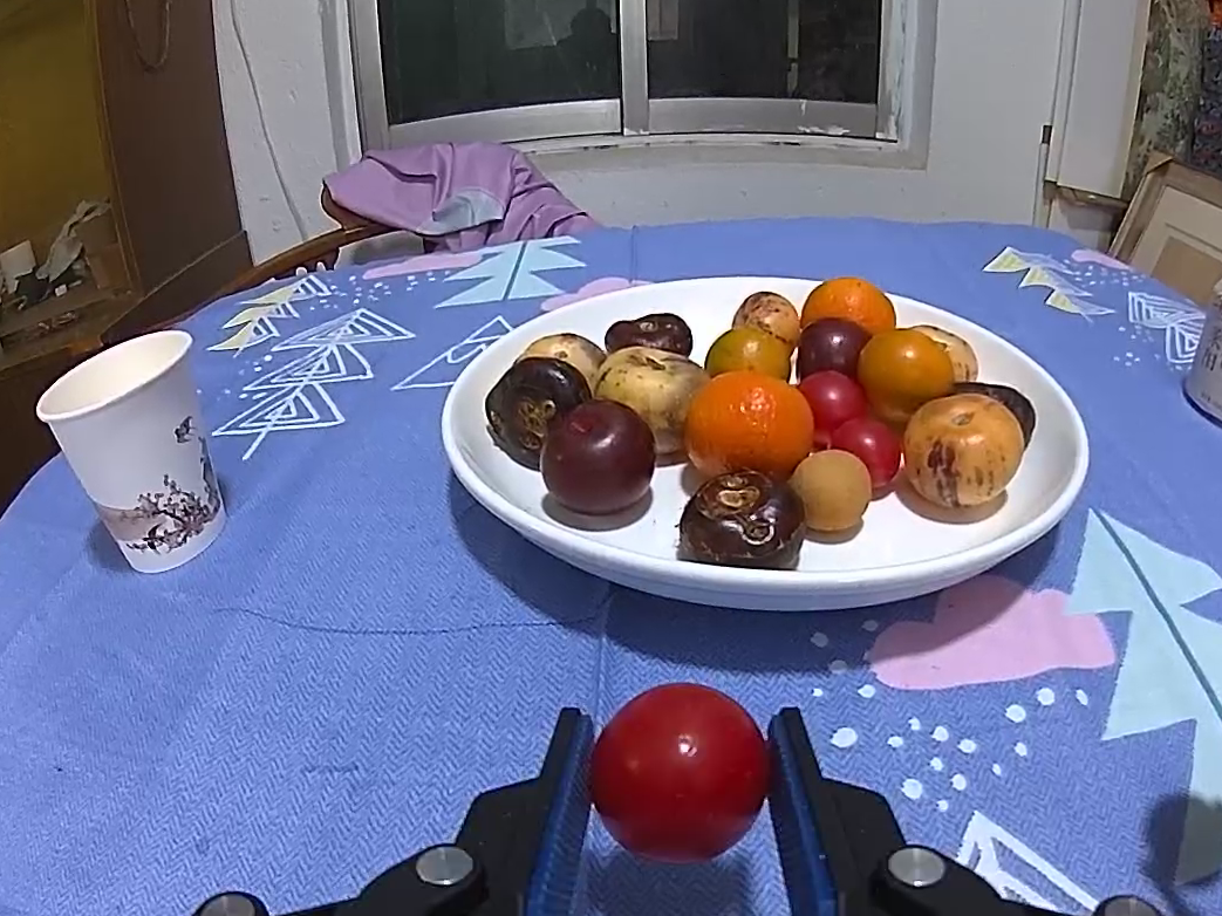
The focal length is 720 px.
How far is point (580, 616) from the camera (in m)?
0.227
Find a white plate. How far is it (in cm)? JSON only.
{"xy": [922, 567], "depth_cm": 18.4}
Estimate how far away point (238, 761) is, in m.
0.178
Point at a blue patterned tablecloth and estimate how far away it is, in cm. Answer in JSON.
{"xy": [219, 719], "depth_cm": 18.9}
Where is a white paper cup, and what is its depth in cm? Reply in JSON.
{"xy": [137, 450], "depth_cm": 21.3}
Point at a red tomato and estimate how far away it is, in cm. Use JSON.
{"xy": [678, 772], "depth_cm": 10.6}
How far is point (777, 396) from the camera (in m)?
0.240
